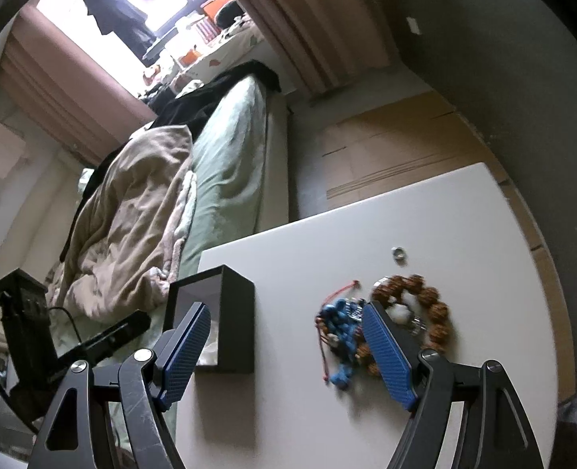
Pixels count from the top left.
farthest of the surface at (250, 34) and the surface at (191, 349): The surface at (250, 34).
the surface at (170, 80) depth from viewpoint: 1466 millimeters.
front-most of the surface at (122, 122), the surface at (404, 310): The surface at (404, 310).
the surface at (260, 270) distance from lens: 315 millimeters.
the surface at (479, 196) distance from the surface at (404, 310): 152 millimeters.
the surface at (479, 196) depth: 203 millimeters.
